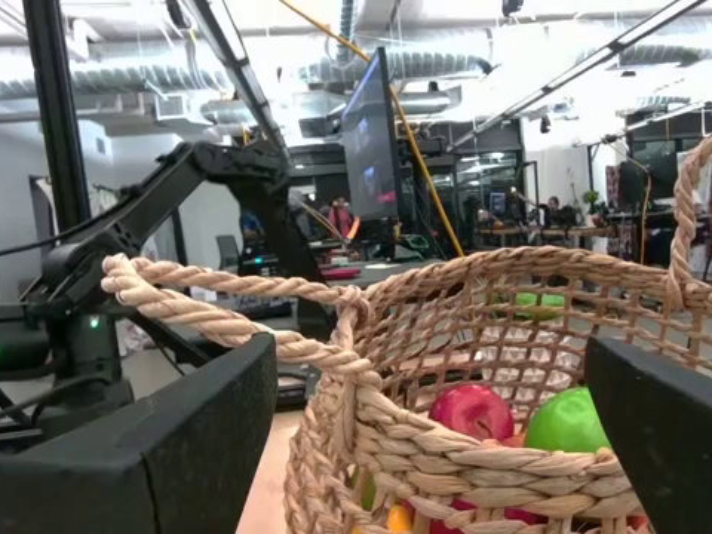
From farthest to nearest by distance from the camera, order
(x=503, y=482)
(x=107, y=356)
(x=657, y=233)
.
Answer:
(x=657, y=233) > (x=107, y=356) > (x=503, y=482)

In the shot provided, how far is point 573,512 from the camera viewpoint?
0.152 meters

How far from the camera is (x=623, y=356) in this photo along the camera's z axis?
0.292 ft

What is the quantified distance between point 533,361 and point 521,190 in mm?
5560

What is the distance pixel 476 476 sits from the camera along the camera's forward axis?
0.165 m

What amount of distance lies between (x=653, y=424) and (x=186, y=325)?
14.1cm

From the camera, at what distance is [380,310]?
351 mm

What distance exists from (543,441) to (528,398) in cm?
18.4

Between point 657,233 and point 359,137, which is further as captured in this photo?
point 657,233

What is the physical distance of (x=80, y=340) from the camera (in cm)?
46.6

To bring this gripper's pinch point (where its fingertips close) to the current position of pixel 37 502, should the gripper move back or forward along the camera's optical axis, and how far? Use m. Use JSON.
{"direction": "back", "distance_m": 0.064}

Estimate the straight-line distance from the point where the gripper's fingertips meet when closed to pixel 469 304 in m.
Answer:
0.315

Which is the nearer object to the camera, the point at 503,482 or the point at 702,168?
the point at 503,482

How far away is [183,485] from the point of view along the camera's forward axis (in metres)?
0.067

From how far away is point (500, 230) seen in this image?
562.5 centimetres

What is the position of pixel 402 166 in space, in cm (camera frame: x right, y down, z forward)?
(10.7, -22.3, 107.6)

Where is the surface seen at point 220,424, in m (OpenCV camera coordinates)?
(-0.021, 0.025, 0.077)

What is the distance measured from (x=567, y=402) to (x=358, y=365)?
0.175 metres

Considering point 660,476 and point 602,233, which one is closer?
point 660,476

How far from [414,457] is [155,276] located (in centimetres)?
12.6

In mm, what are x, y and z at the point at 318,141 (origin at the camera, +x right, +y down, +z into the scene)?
(-420, -1434, 5586)

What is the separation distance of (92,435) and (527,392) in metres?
0.463

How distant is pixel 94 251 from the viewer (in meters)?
0.478

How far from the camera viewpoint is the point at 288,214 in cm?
68.9

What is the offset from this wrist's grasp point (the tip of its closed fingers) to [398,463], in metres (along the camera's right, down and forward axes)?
(-0.003, 0.057, 0.077)

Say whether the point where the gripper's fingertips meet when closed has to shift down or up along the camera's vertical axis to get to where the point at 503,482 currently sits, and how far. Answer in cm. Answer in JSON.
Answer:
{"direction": "down", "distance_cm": 5.5}

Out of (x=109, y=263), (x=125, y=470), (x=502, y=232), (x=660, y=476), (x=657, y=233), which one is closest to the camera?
(x=125, y=470)
